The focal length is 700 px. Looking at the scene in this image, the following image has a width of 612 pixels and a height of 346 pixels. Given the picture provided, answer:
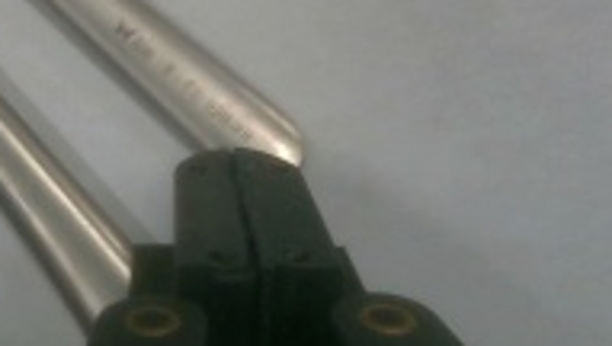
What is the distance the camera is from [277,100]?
0.389ft

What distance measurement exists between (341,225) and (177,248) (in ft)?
0.140

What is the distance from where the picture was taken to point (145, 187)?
4.12 inches

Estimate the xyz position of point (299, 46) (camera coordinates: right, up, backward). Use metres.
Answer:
(-0.002, 0.022, -0.121)

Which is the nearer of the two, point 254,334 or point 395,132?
point 254,334

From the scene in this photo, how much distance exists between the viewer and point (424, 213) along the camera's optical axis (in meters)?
0.118

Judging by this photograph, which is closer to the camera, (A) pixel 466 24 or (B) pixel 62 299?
(B) pixel 62 299

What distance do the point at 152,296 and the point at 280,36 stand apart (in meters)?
0.063

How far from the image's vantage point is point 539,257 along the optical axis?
11.7 centimetres

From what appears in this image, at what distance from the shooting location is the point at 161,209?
9.7cm

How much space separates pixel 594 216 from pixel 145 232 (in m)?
0.070

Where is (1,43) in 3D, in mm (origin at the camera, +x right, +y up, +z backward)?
(-55, 24, -118)

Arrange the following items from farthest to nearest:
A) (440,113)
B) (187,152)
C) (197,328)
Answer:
(440,113)
(187,152)
(197,328)

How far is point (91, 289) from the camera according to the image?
0.093 meters

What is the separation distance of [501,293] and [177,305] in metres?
0.063

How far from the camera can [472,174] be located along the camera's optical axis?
4.69 inches

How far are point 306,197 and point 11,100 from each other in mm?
60

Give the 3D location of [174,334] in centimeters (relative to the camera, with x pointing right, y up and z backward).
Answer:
(-1.3, -1.6, -6.6)

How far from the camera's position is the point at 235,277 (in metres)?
0.076

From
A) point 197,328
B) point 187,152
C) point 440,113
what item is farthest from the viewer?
point 440,113

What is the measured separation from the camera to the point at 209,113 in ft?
0.355

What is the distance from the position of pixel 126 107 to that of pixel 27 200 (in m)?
0.023

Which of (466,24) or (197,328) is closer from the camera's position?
(197,328)
